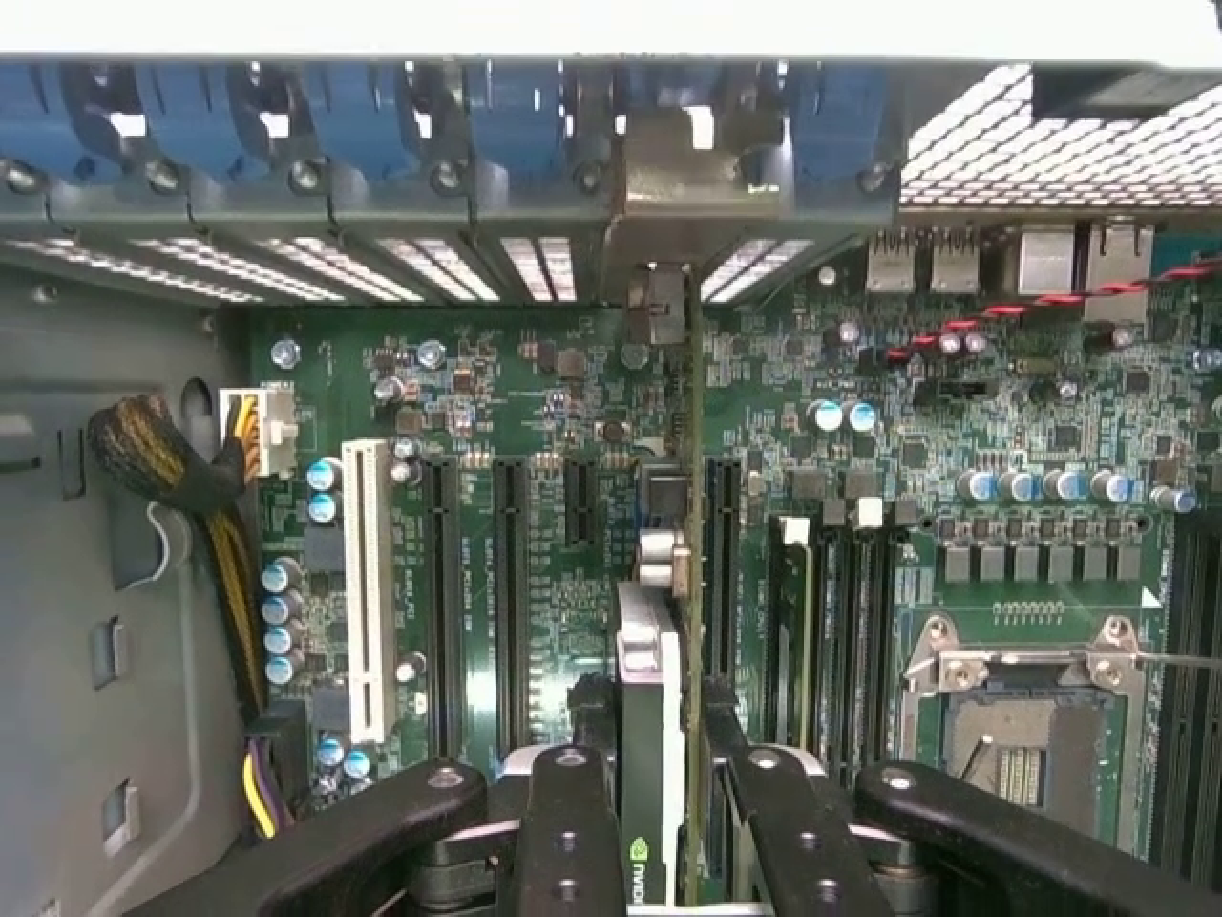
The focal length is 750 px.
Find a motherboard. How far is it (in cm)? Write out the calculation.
Pixel: (944, 486)
Edge pixels: (260, 507), (1170, 564)
Size in pixels = sqrt((1170 - 260)**2 + (564 - 507)**2) = 912 px
True size ~ 27.6 cm
Depth = focal length * true size / size in pixels = 750 * 27.6 / 912 = 22.7 cm
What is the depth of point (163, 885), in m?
0.183
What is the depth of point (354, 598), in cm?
21.1
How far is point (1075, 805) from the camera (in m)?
0.233
